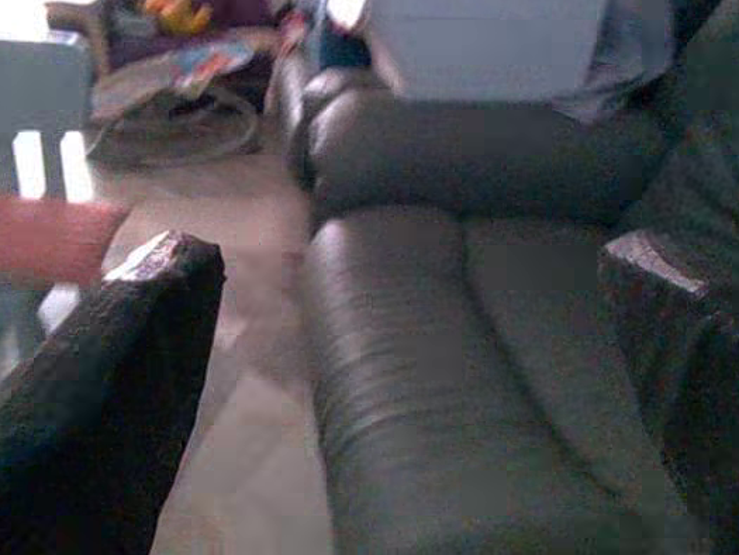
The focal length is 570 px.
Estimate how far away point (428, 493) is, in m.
0.452
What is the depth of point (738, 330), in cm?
6.7
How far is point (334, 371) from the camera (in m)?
0.605
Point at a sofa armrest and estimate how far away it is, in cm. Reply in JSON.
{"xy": [486, 158], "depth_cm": 87.8}
